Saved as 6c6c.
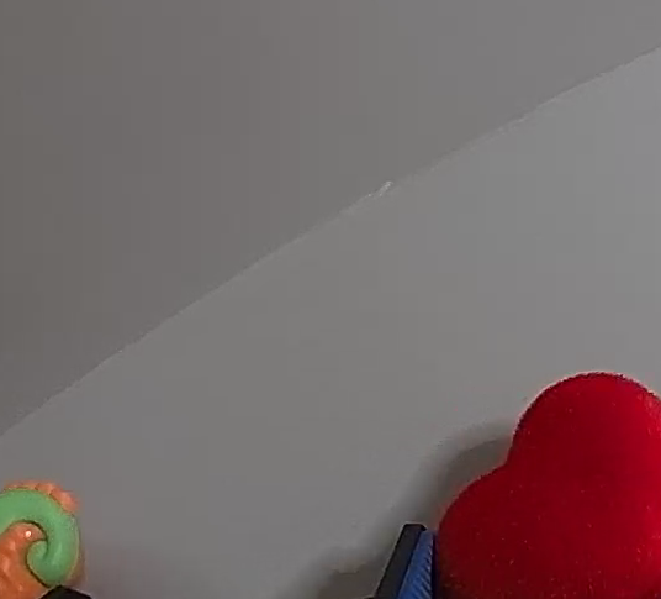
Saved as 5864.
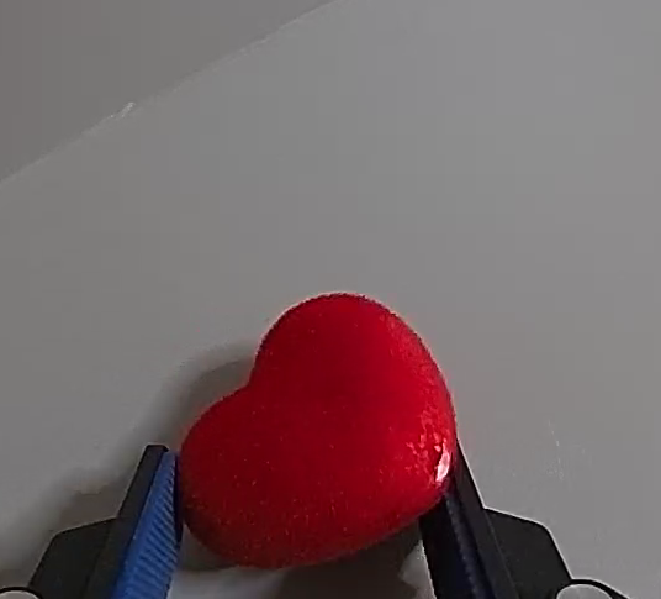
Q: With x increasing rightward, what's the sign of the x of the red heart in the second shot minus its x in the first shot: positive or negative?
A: negative
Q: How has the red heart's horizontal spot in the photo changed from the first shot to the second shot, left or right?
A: left
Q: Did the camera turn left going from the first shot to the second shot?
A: no
